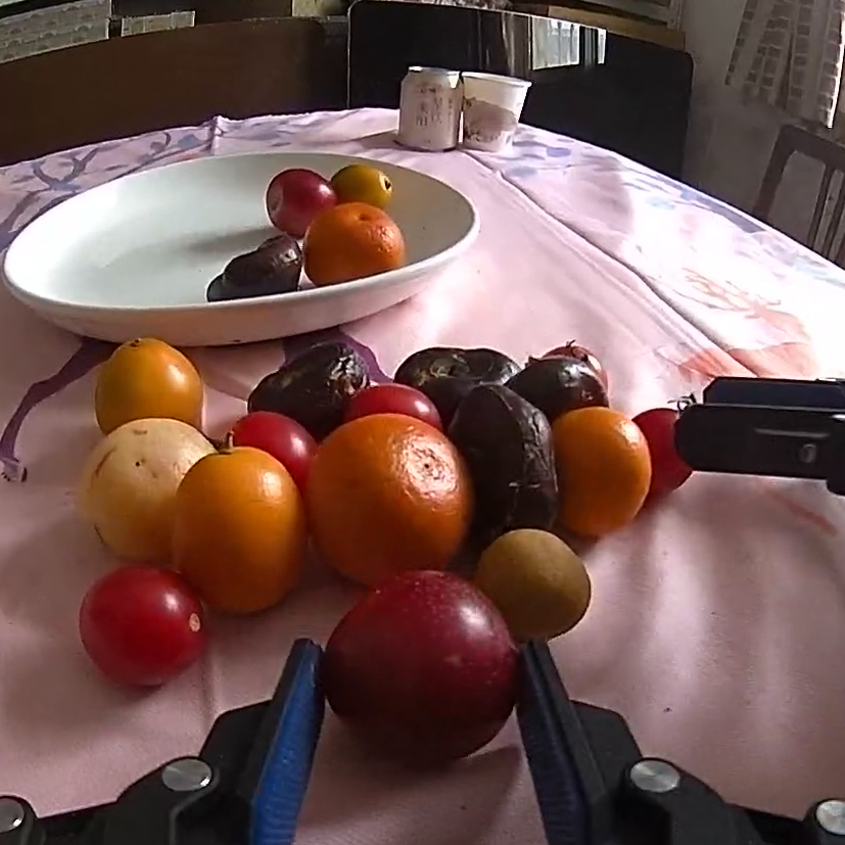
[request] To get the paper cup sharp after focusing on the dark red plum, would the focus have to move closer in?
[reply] no
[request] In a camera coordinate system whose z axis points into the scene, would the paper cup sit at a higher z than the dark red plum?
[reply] yes
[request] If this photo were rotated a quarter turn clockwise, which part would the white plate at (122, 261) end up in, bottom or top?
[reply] top
